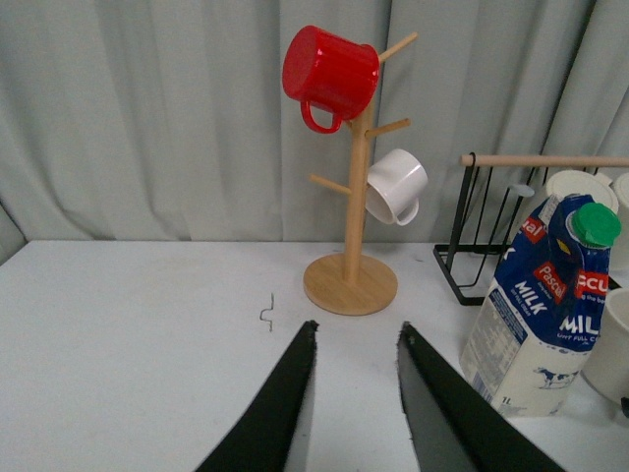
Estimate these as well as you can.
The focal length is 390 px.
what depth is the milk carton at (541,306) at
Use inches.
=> 12.1
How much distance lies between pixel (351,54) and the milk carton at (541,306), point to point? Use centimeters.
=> 26.5
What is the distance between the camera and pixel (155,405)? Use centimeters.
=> 36.4
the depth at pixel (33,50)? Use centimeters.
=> 44.4
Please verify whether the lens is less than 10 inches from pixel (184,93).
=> no
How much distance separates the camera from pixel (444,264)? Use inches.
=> 21.9
